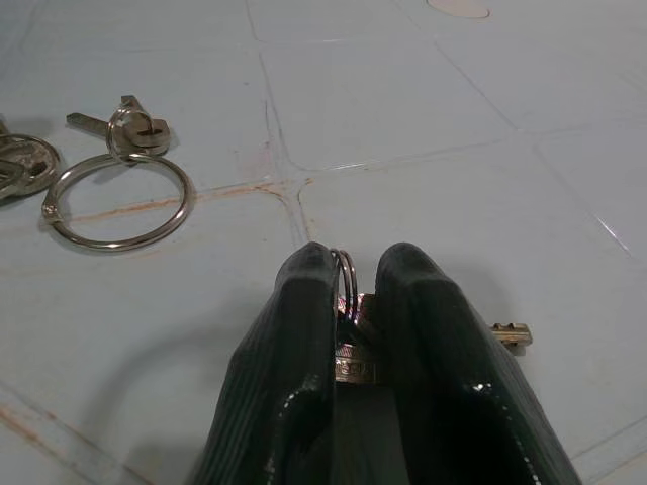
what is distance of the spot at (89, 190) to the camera 13.3 cm
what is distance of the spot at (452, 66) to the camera 23.0 cm
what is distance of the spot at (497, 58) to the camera 24.8 cm
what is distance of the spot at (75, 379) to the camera 9.2 cm
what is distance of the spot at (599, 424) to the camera 9.6 cm
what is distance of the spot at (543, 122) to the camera 19.7 cm
